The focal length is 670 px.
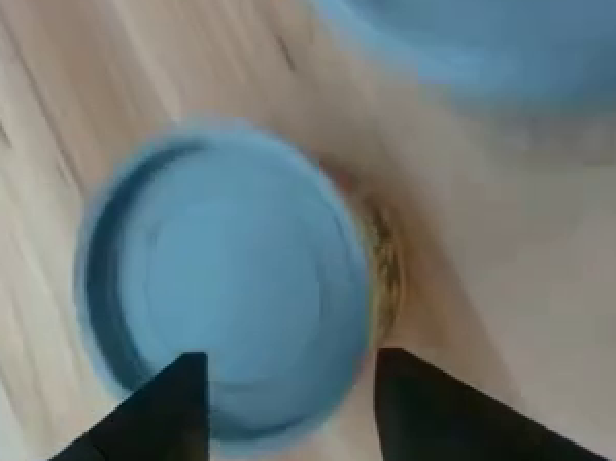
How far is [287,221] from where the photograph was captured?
126 mm

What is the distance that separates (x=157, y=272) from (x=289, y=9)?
6.8 cm

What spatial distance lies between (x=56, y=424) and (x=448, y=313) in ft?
0.374

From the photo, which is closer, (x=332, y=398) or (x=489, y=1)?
(x=489, y=1)

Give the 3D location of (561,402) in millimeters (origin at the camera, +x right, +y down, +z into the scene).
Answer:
(50, 35, 139)

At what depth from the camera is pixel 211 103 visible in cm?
16.3

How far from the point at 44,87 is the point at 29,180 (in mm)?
26

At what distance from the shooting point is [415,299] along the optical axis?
5.82 inches

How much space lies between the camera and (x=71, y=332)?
0.179 meters

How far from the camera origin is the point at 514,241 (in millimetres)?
141

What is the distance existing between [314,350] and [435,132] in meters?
0.054

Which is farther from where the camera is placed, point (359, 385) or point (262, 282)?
point (359, 385)

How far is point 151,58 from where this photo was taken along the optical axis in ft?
0.553

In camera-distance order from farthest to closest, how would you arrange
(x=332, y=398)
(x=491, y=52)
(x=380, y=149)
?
(x=380, y=149) → (x=332, y=398) → (x=491, y=52)

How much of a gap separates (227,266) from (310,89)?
0.049 metres

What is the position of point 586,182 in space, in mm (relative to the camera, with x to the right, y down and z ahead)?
(53, -9, 137)

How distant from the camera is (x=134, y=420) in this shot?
75 mm

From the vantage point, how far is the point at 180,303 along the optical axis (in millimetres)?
134

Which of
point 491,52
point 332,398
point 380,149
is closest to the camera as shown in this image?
point 491,52

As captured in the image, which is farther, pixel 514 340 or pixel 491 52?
pixel 514 340

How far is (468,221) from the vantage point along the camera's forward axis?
0.472 ft

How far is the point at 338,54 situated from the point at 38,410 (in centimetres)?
12.8

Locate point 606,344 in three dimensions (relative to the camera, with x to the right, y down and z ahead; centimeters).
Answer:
(5.7, 2.2, 13.6)
